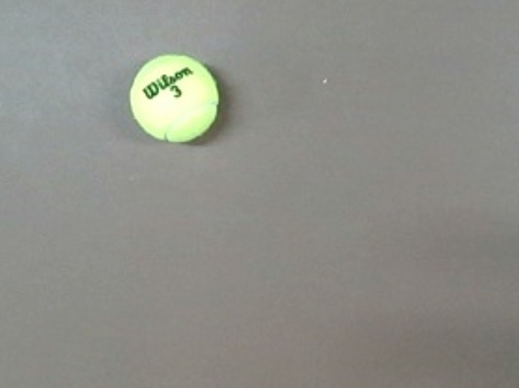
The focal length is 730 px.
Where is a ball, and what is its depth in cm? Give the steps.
Position in the image: (174, 90)
Edges: (131, 98), (217, 98)
Span in the image = 217 − 131 = 86 px
Actual span ≈ 6.6 cm
Distance from the camera = focal length × actual span ÷ span in the image = 730 × 6.6 ÷ 86 = 56.0 cm
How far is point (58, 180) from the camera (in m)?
0.622
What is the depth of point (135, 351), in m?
0.642
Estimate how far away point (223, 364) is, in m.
0.644
